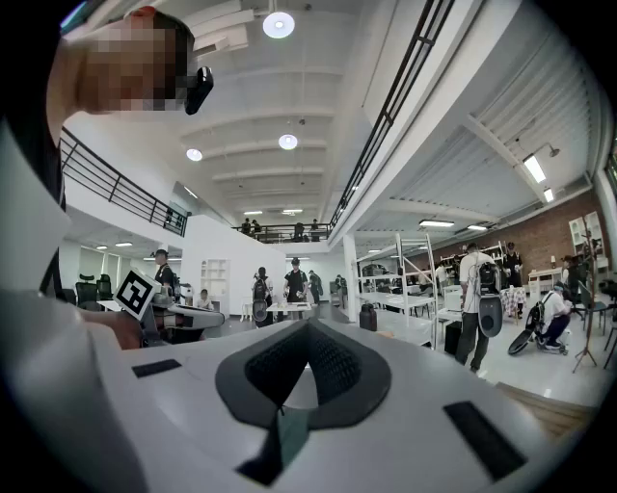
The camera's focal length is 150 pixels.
In this image, the depth of point column 193, row 313 is roughly 0.20 m.
The direct distance between point column 263, row 142 and point column 237, row 292 works out to 5.39 m.
Between point column 263, row 142 and point column 284, row 168, the one that comes first in depth is point column 263, row 142.
The camera sees point column 242, row 206 at a depth of 8.42 m.
Judging by eye, point column 237, row 292 is 4.18 m from the camera.
Looking through the camera, point column 234, row 162 is about 5.24 m away.
The z-distance from the camera to point column 335, row 164 is 4.60 m.
Point column 284, row 168 lies at a distance from point column 193, row 313 of about 6.84 m.
